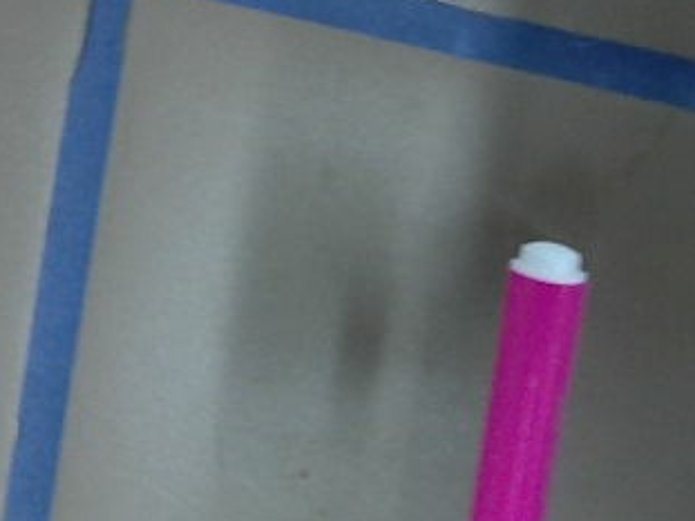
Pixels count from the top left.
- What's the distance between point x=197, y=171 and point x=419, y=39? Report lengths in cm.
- 5.2 cm
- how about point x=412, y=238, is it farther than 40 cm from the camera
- no
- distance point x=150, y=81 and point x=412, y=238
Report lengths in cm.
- 6.1 cm
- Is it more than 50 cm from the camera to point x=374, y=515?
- no
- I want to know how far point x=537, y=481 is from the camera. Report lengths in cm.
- 21.3 cm
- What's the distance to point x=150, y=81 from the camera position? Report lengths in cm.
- 21.2 cm
